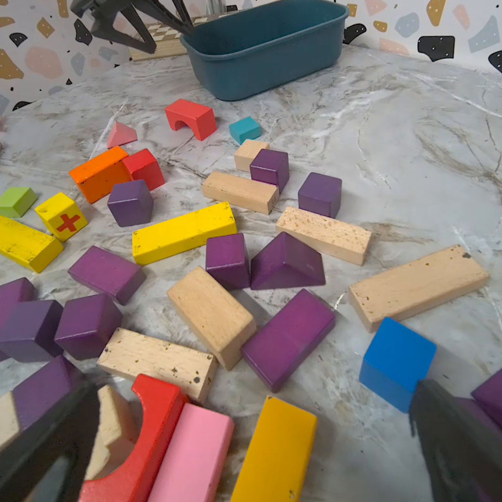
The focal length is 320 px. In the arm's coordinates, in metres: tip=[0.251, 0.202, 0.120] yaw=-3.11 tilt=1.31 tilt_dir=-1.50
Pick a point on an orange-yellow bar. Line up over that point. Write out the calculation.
Orange-yellow bar: at (276, 449)
Going straight down, the gripper lands at: (281, 477)
Gap right in the picture ~ -0.003 m
Gap up in the picture ~ 0.010 m
Picture right, in the arm's axes = (cos(yaw), sin(yaw)) = (cos(-3.11), sin(-3.11)) = (-1.000, -0.032)
Picture up, in the arm's axes = (-sin(yaw), cos(yaw)) = (0.032, -1.000)
Move = gap right * picture right + gap up * picture up = -0.003 * (-1.000, -0.032) + 0.010 * (0.032, -1.000) = (0.003, -0.010) m
Goal = tip + move = (0.251, 0.202) + (0.003, -0.010) = (0.254, 0.192) m
Length of the move = sqrt(0.003**2 + (-0.010)**2) = 0.010 m
Lined up already (within 0.02 m)? 0.010 < 0.02, so yes
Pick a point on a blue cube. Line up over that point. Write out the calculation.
Blue cube: at (397, 361)
Going straight down, the gripper lands at: (281, 477)
Gap right in the picture ~ 0.065 m
Gap up in the picture ~ 0.043 m
Picture right, in the arm's axes = (cos(yaw), sin(yaw)) = (cos(-3.11), sin(-3.11)) = (-1.000, -0.032)
Picture up, in the arm's axes = (-sin(yaw), cos(yaw)) = (0.032, -1.000)
Move = gap right * picture right + gap up * picture up = 0.065 * (-1.000, -0.032) + 0.043 * (0.032, -1.000) = (-0.064, -0.045) m
Goal = tip + move = (0.251, 0.202) + (-0.064, -0.045) = (0.187, 0.157) m
Length of the move = sqrt((-0.064)**2 + (-0.045)**2) = 0.078 m
Lined up already (within 0.02 m)? 0.078 >= 0.02, so no
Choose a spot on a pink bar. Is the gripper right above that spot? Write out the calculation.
Pink bar: at (197, 449)
Going straight down, the gripper lands at: (281, 477)
Gap right in the picture ~ -0.044 m
Gap up in the picture ~ 0.010 m
Picture right, in the arm's axes = (cos(yaw), sin(yaw)) = (cos(-3.11), sin(-3.11)) = (-1.000, -0.032)
Picture up, in the arm's axes = (-sin(yaw), cos(yaw)) = (0.032, -1.000)
Move = gap right * picture right + gap up * picture up = -0.044 * (-1.000, -0.032) + 0.010 * (0.032, -1.000) = (0.044, -0.009) m
Goal = tip + move = (0.251, 0.202) + (0.044, -0.009) = (0.295, 0.193) m
Length of the move = sqrt(0.044**2 + (-0.009)**2) = 0.045 m
Lined up (within 0.02 m)? 0.045 >= 0.02, so no
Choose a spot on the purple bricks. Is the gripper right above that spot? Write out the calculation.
Purple bricks: at (108, 272)
Going straight down, the gripper lands at: (281, 477)
Gap right in the picture ~ -0.135 m
Gap up in the picture ~ 0.126 m
Picture right, in the arm's axes = (cos(yaw), sin(yaw)) = (cos(-3.11), sin(-3.11)) = (-1.000, -0.032)
Picture up, in the arm's axes = (-sin(yaw), cos(yaw)) = (0.032, -1.000)
Move = gap right * picture right + gap up * picture up = -0.135 * (-1.000, -0.032) + 0.126 * (0.032, -1.000) = (0.139, -0.122) m
Goal = tip + move = (0.251, 0.202) + (0.139, -0.122) = (0.390, 0.080) m
Length of the move = sqrt(0.139**2 + (-0.122)**2) = 0.185 m
Lined up (within 0.02 m)? 0.185 >= 0.02, so no
